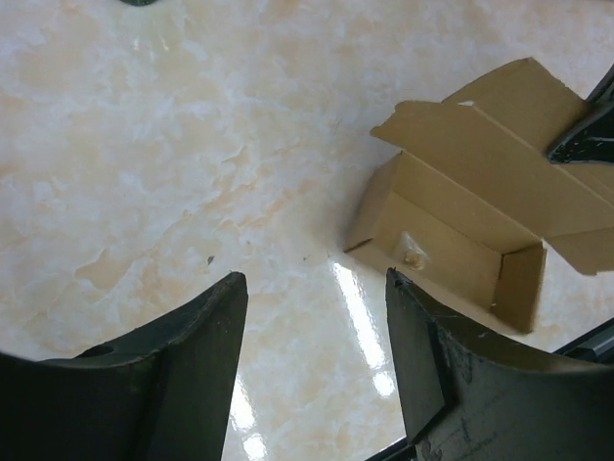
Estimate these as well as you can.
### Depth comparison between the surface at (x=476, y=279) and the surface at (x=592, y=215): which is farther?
surface at (x=476, y=279)

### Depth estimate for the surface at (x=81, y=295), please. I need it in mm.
305

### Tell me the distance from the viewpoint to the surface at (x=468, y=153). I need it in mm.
299

